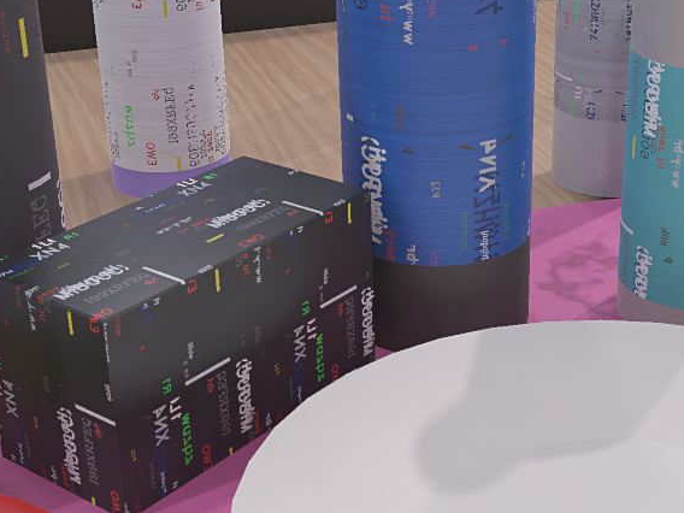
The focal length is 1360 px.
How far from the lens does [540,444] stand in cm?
47.3

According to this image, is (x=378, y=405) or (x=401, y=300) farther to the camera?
(x=401, y=300)

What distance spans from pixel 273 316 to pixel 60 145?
0.35m

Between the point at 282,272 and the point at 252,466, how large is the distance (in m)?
0.08

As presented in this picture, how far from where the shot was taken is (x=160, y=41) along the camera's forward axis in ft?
2.21

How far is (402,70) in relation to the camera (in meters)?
0.49

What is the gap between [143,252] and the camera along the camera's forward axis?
461 mm

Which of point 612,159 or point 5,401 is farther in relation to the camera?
point 612,159

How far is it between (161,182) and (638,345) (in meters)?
0.29

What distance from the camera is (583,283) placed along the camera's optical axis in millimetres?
596

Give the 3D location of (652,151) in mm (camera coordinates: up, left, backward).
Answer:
(40, -119, -522)

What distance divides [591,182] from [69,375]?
33.4 cm

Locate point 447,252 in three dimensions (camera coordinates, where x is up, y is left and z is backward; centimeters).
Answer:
(0.2, -4.0, -52.1)

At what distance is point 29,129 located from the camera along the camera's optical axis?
20.83 inches

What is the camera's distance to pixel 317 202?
496mm

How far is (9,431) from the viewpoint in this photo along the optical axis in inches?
18.70

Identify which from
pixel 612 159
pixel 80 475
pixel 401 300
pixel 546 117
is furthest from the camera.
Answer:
pixel 546 117
